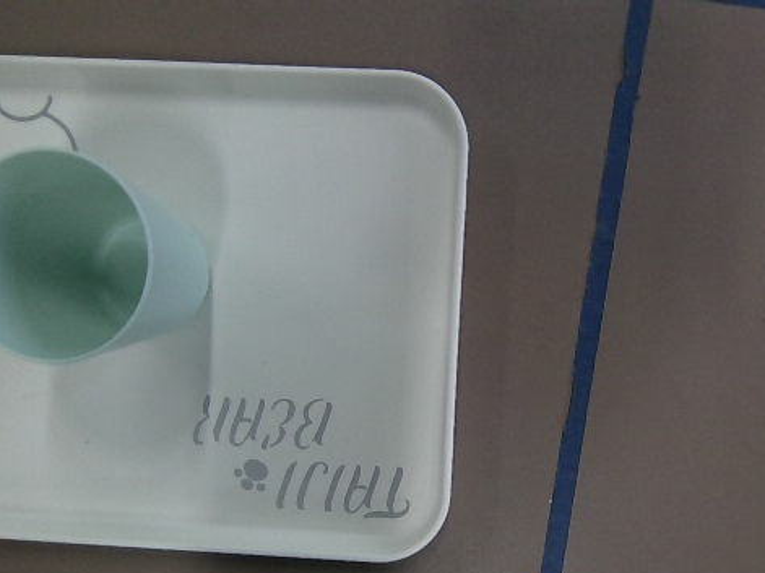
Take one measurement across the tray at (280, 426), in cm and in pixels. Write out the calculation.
Real span: about 22.6 cm
Edges: (189, 549), (208, 64)
Span in the image = sqrt((208 - 189)^2 + (549 - 64)^2) = 485 px
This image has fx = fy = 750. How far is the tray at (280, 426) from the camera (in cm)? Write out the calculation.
Distance from the camera = focal length * real span / span in the image = 750 * 22.6 / 485 = 34.9 cm
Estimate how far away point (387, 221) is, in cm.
34.8
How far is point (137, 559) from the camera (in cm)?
36.3
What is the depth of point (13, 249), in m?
0.30
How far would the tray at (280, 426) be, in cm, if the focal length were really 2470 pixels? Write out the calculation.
Distance from the camera = focal length * real span / span in the image = 2470 * 22.6 / 485 = 115.1 cm
